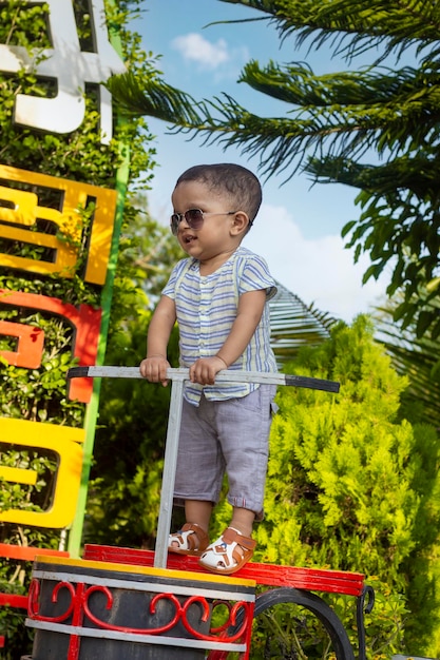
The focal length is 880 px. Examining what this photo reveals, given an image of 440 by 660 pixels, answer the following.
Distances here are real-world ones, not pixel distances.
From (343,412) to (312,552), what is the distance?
679 mm

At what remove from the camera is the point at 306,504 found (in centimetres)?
421

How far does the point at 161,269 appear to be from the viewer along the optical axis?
1444cm

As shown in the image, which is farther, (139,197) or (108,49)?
(139,197)

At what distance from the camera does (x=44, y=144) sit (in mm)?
4742

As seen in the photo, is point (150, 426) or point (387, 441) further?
point (150, 426)

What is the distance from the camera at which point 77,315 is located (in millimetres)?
4672

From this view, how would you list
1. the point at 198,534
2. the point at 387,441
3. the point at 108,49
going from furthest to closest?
the point at 108,49 → the point at 387,441 → the point at 198,534

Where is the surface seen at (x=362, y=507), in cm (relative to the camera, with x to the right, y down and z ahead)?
(65, 81, 404)

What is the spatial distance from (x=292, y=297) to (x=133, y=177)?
1994mm

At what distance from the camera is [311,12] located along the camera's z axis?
13.3 ft

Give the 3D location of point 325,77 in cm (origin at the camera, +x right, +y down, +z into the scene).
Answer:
(51, -122, 425)

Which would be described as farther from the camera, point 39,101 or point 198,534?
point 39,101

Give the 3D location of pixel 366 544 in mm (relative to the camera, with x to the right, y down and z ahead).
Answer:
(670, 981, 4027)

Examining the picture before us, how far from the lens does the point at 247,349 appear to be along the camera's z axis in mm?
2674

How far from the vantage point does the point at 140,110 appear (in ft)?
14.4

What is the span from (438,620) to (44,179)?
9.70ft

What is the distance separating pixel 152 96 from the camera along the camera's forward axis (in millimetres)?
4242

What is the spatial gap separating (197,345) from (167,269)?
40.4 feet

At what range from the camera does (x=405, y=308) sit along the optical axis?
4.72m

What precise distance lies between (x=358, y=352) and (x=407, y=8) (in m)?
1.66

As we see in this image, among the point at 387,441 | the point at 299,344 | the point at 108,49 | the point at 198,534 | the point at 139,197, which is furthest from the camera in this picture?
the point at 139,197

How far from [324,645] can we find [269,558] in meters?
0.44
